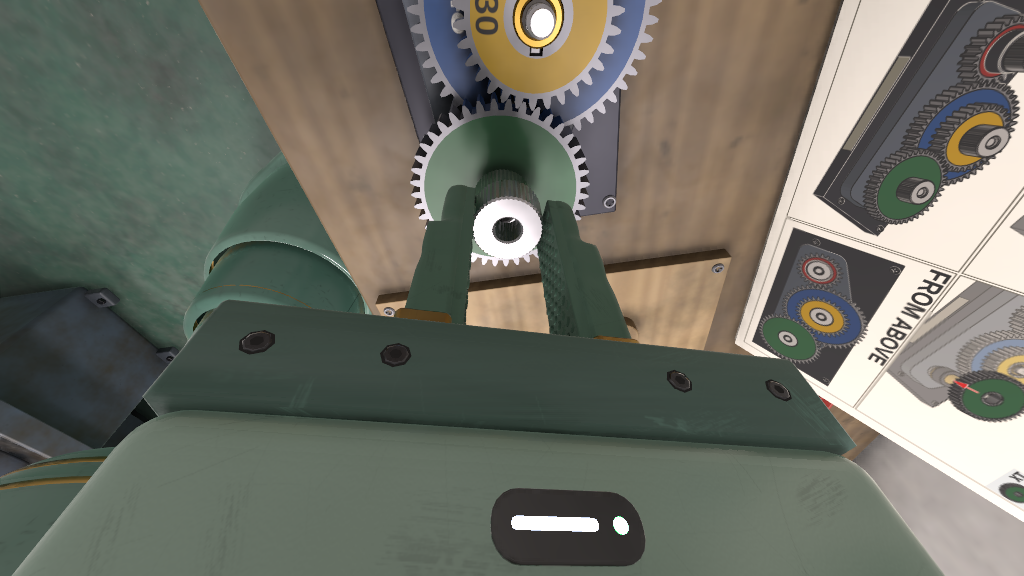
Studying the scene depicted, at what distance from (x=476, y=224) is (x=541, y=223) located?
0.082ft

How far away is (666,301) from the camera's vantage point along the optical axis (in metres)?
0.30

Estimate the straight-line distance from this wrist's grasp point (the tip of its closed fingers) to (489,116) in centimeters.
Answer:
4.6

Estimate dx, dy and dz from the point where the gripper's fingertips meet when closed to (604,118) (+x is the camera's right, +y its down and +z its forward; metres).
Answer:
(0.054, -0.065, 0.055)

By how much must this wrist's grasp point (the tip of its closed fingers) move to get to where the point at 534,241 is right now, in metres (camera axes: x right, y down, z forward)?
(0.011, 0.011, -0.004)

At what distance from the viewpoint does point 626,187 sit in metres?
0.25

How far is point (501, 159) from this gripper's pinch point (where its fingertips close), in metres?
0.04

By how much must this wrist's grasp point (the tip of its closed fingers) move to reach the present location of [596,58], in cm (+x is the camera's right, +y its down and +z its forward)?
(3.5, -6.1, -0.5)

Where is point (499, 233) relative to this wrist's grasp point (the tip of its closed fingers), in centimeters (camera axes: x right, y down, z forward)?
(-0.3, 0.8, -0.1)

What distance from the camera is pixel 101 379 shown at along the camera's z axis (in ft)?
4.47

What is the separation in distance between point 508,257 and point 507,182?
0.03 metres

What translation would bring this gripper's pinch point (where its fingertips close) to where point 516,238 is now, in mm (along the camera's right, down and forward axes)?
(4, 10, -4)

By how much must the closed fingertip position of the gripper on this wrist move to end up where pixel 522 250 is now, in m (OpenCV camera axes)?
(0.006, 0.015, -0.001)

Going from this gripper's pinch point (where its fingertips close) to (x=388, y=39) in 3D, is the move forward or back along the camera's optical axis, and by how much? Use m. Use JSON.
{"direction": "forward", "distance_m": 0.028}

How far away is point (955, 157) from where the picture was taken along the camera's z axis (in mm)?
175

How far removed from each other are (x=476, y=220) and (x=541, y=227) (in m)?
0.03

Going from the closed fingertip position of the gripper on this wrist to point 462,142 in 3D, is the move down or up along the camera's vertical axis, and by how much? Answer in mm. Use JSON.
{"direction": "up", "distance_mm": 36}

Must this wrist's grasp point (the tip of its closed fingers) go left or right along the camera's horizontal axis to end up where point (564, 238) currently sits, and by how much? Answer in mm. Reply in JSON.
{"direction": "right", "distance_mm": 20}

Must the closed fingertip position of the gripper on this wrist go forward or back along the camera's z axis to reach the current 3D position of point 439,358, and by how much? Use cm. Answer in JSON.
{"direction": "back", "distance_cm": 8.9}

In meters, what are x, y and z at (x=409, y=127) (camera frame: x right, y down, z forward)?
(-0.061, -0.096, 0.219)
